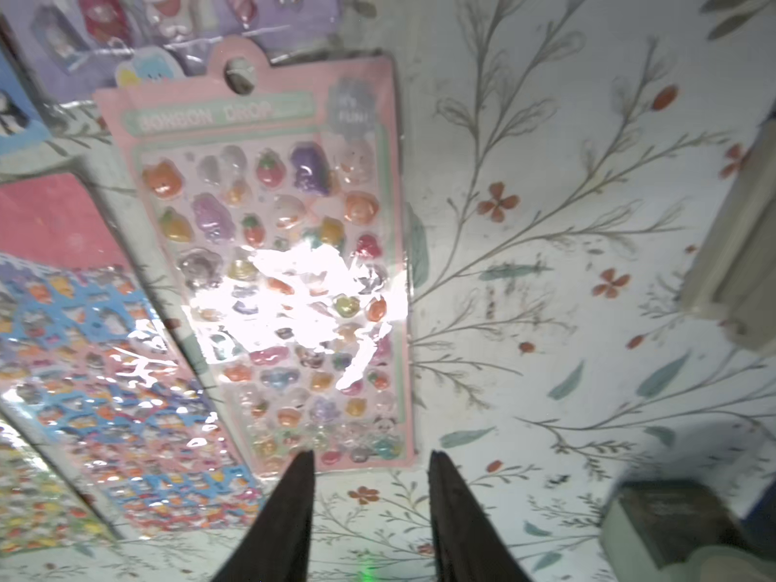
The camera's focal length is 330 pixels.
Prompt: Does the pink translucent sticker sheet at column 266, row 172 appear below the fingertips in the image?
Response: No.

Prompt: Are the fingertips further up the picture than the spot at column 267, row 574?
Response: Yes.

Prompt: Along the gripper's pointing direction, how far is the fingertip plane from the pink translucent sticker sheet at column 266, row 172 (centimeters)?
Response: It's 5.8 cm.

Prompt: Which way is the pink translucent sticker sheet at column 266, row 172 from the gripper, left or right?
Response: Left, no doubt.

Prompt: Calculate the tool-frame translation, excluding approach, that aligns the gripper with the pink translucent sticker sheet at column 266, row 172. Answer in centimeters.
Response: It's 4.0 cm left and 6.9 cm up in the gripper's frame.

